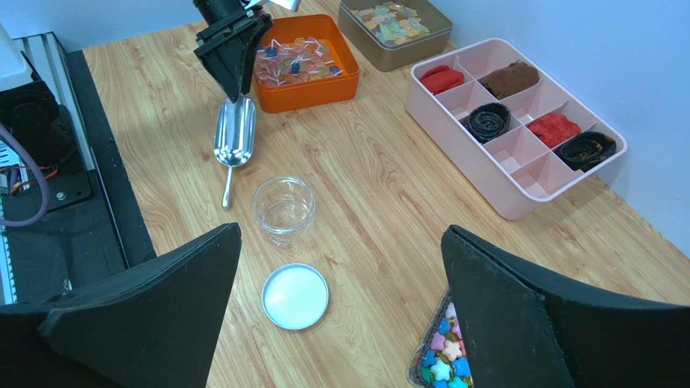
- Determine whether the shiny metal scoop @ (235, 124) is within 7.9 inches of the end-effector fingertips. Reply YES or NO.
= NO
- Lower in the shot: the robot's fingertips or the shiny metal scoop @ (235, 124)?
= the robot's fingertips
